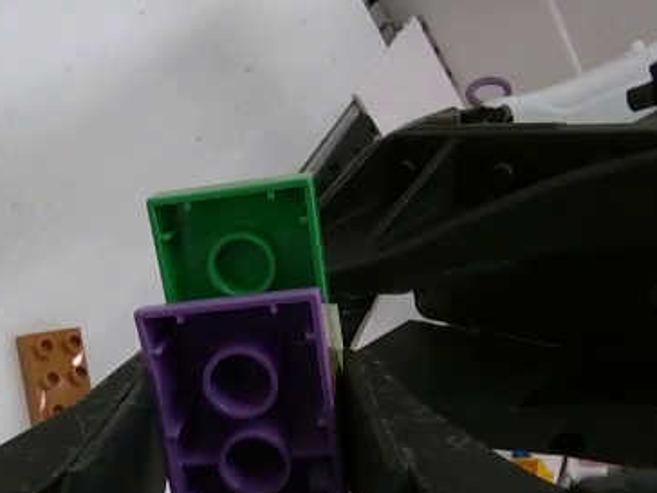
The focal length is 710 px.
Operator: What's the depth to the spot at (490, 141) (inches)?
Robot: 7.2 inches.
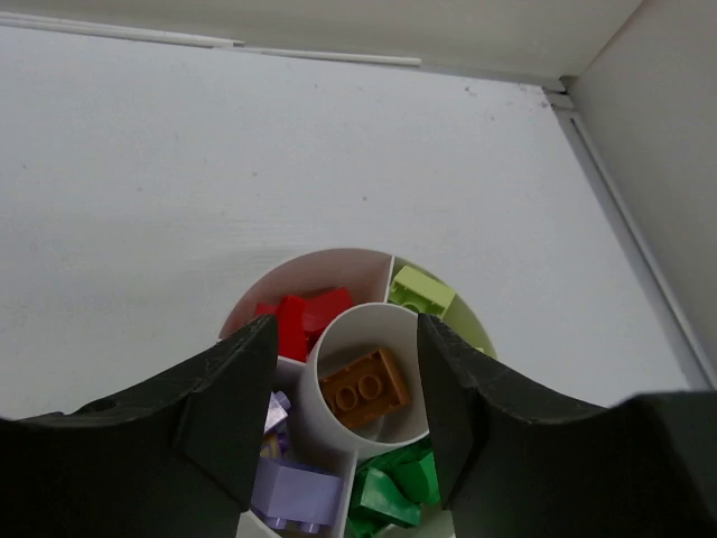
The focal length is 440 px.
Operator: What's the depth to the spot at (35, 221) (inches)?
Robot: 11.4 inches.
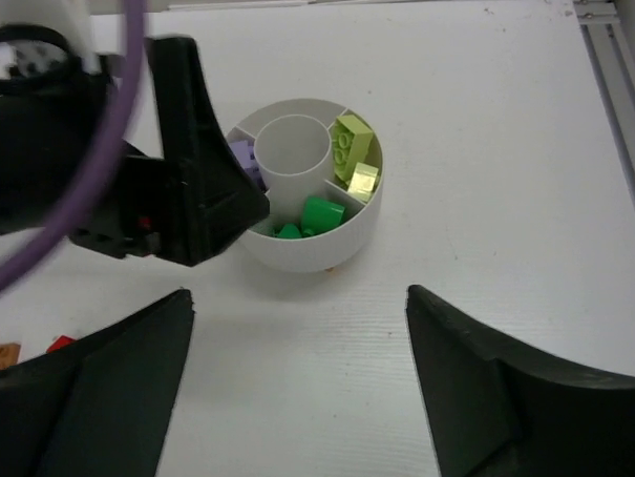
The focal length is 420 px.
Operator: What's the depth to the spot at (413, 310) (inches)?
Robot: 5.5 inches.
